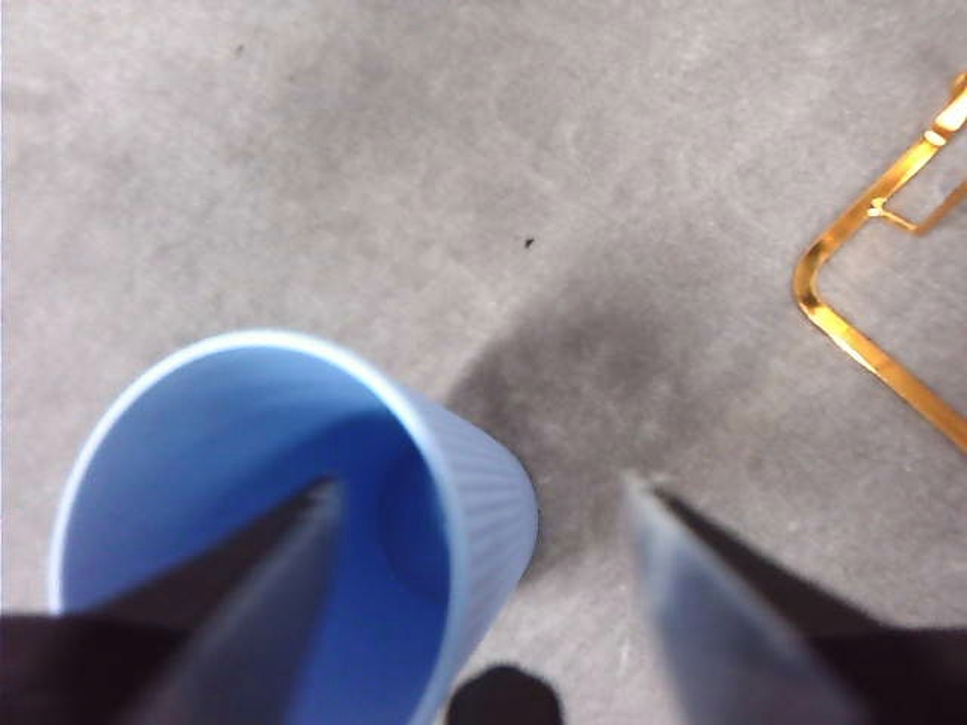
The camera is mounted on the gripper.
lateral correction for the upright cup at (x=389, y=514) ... 0.034 m to the left
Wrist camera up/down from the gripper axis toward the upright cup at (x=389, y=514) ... down
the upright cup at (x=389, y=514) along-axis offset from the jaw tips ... 0.074 m
